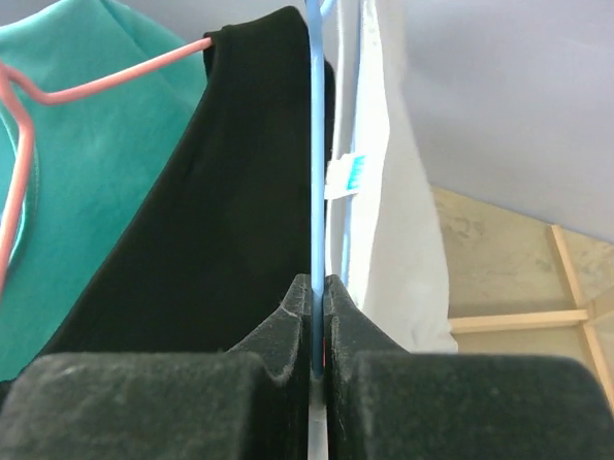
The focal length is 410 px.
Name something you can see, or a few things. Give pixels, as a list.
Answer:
- blue hanger (315, 140)

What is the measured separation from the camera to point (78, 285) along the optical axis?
309 millimetres

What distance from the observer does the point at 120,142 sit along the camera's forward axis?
317 millimetres

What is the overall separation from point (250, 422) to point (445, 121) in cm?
57.3

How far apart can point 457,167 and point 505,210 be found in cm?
10.4

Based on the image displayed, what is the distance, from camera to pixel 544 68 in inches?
16.44

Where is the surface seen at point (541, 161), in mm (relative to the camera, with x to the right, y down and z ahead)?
(307, -90, 518)

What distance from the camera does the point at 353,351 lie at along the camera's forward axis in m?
0.078

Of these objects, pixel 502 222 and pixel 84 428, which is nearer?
pixel 84 428

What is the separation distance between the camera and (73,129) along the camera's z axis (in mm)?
287

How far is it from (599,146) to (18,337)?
587 mm

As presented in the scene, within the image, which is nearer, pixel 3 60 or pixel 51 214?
pixel 3 60

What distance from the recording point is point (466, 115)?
1.706ft

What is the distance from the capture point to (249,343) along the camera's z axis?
3.31 inches

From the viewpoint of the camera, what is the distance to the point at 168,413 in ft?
0.103

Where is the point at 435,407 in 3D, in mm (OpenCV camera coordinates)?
(10, 14, 31)

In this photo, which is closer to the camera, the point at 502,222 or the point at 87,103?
the point at 87,103

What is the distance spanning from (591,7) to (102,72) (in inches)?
16.26
